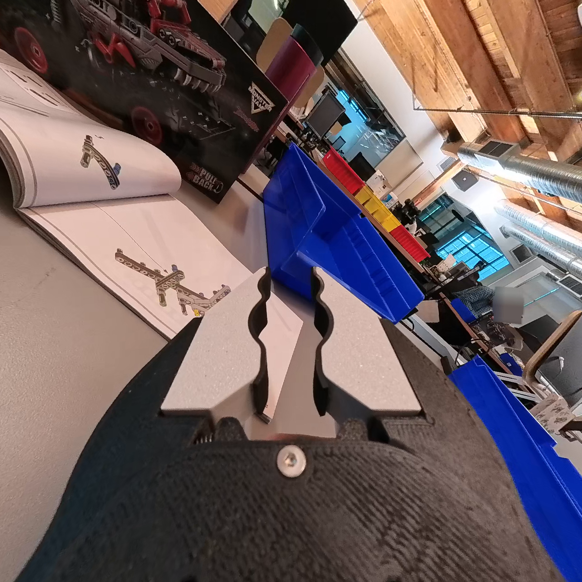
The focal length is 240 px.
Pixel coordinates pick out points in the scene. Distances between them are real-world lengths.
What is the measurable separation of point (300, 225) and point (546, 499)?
35.1 centimetres

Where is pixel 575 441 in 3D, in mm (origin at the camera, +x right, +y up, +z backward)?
(4214, -2229, -3617)

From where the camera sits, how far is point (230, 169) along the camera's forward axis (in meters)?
0.290

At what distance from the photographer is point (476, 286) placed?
324.4 centimetres

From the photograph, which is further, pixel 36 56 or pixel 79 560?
pixel 36 56

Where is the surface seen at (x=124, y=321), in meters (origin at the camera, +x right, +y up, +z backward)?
(-0.098, -0.018, -0.143)

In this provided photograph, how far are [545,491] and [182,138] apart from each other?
0.506m

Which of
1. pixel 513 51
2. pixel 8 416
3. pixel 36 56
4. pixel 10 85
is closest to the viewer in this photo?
pixel 8 416

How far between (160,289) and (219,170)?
7.32 inches

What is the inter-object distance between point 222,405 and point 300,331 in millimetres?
204

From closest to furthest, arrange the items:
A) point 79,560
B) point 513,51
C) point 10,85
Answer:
point 79,560, point 10,85, point 513,51

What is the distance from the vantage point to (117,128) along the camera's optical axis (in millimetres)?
257

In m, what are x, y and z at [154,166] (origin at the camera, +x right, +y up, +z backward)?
(-0.116, 0.106, -0.208)

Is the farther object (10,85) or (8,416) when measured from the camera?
(10,85)

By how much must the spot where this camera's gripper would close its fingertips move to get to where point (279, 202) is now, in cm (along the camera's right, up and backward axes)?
(-1.8, 12.0, -21.6)

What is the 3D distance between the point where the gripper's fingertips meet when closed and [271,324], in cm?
9.6

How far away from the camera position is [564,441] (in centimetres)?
370.1

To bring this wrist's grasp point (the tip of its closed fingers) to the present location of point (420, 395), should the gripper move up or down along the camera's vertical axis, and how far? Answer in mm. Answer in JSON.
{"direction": "down", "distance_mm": 43}

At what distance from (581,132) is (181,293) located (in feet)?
18.897

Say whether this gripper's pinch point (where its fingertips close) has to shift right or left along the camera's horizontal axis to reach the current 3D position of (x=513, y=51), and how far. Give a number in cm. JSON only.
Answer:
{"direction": "right", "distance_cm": 286.0}

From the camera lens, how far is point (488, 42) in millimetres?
3795

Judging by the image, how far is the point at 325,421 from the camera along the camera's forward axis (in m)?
0.207

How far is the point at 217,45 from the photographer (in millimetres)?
222

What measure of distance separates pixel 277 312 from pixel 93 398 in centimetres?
16.2

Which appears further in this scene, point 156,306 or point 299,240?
point 299,240

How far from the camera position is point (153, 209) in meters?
0.213

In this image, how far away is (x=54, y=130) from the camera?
0.476 ft
